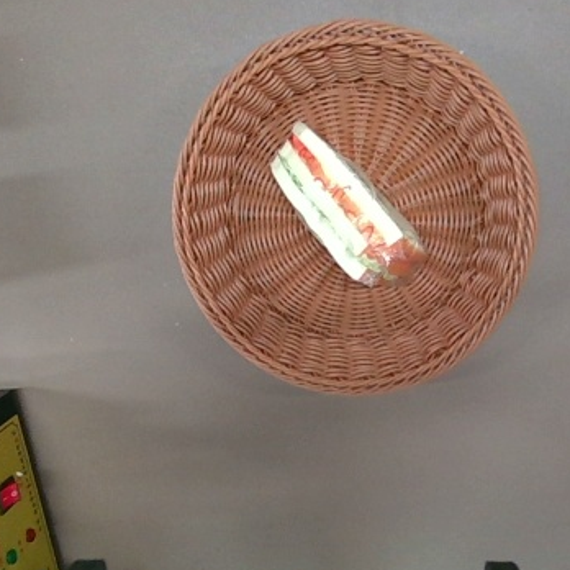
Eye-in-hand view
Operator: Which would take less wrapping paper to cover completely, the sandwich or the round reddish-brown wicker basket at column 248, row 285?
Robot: the sandwich
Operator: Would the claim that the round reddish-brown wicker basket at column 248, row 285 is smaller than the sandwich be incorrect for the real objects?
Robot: yes
